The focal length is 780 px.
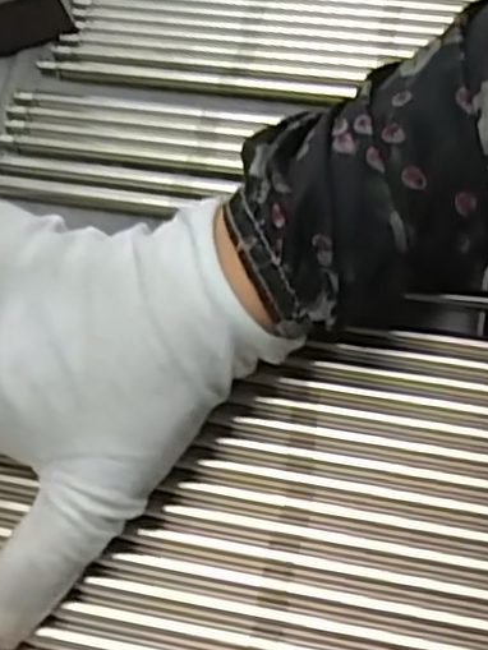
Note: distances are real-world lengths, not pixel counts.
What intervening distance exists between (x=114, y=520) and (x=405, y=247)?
0.11 meters

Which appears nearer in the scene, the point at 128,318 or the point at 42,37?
the point at 128,318

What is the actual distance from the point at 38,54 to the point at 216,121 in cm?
9.8

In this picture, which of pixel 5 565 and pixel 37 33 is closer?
pixel 5 565

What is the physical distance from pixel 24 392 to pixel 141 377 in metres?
0.04

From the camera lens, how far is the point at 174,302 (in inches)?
9.21

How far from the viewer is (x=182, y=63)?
1.147ft

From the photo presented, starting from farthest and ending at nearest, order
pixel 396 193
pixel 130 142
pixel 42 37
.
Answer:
pixel 42 37 > pixel 130 142 > pixel 396 193

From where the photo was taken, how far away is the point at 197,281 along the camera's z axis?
0.761 ft

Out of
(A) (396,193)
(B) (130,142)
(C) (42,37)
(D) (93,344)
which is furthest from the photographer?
(C) (42,37)

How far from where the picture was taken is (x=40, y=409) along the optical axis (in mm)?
241

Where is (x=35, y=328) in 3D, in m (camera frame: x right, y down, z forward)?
(-0.061, 0.000, 0.248)

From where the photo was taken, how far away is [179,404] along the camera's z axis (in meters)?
0.24

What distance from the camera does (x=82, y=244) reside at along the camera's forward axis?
27.4cm

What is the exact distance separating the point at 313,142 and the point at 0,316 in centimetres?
10.9

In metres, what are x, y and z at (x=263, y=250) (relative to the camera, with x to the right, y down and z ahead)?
(0.006, -0.022, 0.226)

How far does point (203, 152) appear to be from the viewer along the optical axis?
12.69 inches

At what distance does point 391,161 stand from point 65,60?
202 millimetres

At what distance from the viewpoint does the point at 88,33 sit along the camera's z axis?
36.5 centimetres

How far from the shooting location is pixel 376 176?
21.7 cm

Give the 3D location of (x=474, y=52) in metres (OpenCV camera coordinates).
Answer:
(0.067, -0.079, 0.214)
